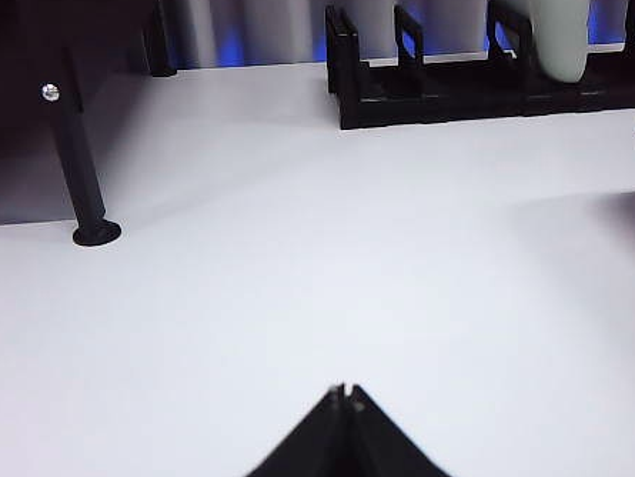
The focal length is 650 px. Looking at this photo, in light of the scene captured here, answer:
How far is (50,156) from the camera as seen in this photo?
53.7 cm

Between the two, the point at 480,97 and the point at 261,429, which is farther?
the point at 480,97

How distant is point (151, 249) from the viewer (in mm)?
399

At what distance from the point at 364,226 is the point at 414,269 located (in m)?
0.059

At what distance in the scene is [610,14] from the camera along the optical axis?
781mm

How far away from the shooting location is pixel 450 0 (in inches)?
29.80

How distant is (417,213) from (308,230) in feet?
0.242

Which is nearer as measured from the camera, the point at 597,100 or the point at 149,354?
the point at 149,354

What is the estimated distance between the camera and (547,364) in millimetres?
290

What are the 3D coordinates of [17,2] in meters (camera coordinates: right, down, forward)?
(-0.148, -0.116, 0.336)

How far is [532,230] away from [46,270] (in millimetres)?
291

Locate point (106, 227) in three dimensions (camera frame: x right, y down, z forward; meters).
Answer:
(-0.132, -0.006, 0.413)

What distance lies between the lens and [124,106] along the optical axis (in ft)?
2.122

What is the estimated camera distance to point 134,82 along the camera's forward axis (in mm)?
716

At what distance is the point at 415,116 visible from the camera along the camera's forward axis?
0.568m

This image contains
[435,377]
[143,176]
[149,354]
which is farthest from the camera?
[143,176]

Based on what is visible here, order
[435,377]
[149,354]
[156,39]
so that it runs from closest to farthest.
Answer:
[435,377], [149,354], [156,39]

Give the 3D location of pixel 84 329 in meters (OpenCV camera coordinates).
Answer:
(-0.117, 0.046, 0.332)

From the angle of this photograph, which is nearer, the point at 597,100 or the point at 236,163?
the point at 236,163

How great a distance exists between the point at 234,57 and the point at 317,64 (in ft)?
0.330

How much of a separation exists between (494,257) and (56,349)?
24.0 cm

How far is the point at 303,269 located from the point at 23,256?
170mm

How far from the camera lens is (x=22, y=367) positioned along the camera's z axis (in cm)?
30.9
